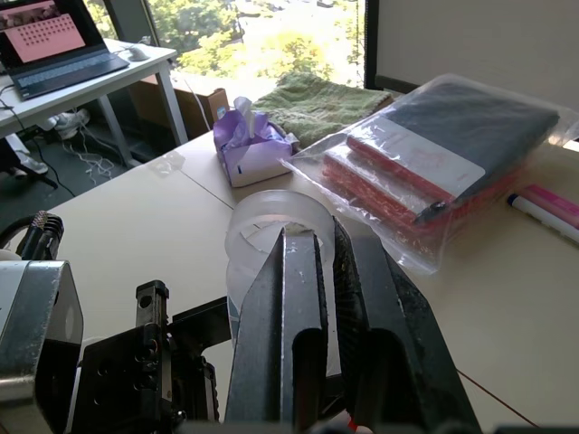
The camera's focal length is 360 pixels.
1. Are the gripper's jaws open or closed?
The gripper's jaws are mostly closed, with the side of a clear round object between them.
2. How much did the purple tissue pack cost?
I can't tell its price from the photo.
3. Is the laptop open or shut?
The laptop is open, with its screen lit up.
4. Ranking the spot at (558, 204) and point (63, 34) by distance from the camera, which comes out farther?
Point (63, 34)
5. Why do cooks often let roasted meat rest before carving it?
Resting helps the meat hold on to more of its juices when it is cut.
